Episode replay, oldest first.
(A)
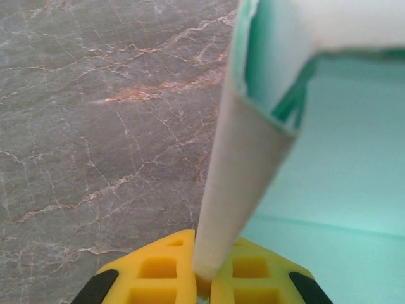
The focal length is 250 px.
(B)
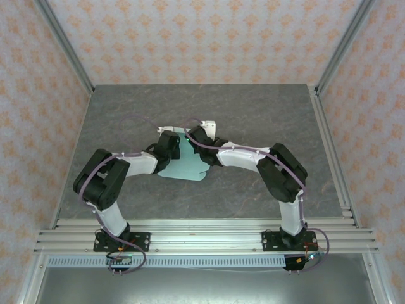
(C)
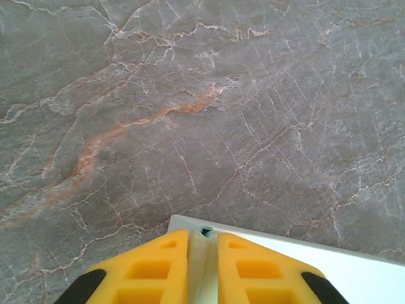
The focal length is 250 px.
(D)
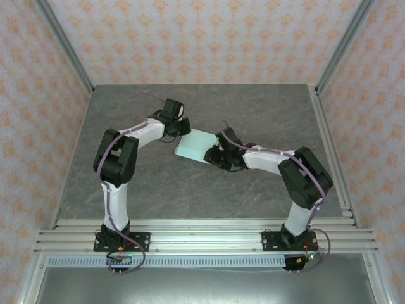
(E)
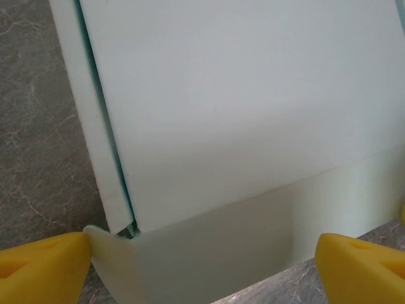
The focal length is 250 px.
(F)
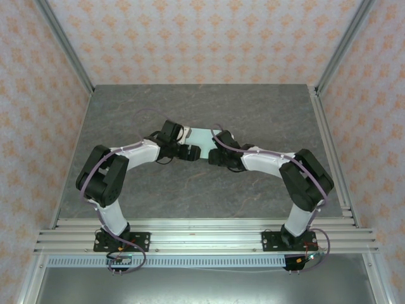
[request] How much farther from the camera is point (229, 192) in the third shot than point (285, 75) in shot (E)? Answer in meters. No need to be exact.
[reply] 0.04 m.
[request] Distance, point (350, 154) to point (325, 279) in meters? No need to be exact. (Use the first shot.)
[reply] 0.06 m.
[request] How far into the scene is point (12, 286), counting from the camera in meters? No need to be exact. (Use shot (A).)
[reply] 0.11 m.
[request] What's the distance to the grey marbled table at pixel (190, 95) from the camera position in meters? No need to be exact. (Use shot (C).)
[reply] 0.14 m.
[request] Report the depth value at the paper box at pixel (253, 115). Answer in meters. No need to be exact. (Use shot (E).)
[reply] 0.09 m.
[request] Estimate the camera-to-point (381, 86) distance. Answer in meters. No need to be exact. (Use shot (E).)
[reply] 0.11 m.
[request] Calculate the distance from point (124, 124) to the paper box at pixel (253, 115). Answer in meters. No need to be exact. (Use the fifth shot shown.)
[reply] 0.05 m.
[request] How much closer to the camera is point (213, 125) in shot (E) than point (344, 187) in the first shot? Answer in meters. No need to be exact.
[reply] 0.04 m.
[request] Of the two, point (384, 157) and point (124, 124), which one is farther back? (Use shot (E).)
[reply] Point (384, 157).
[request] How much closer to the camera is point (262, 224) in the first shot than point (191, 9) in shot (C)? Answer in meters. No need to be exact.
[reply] 0.02 m.
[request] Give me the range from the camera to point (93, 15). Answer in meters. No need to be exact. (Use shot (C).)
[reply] 0.12 m.
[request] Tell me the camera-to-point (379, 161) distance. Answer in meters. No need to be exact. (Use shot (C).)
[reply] 0.19 m.
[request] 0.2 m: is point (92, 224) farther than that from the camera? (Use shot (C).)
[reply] Nope.
